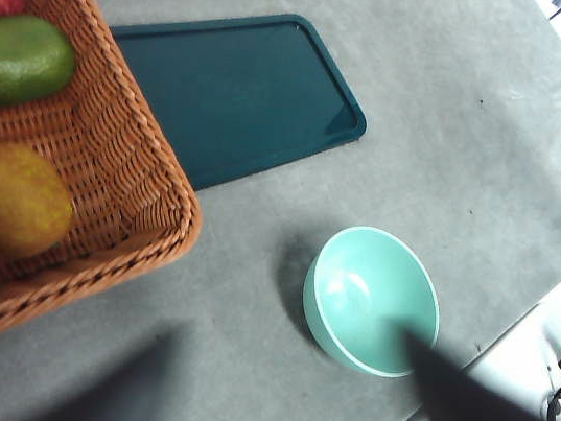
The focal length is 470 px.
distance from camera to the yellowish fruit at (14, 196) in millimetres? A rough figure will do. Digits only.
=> 280
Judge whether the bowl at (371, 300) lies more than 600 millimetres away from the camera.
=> No
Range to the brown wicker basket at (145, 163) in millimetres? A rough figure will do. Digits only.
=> 332
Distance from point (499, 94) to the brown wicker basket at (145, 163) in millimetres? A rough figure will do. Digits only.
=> 581
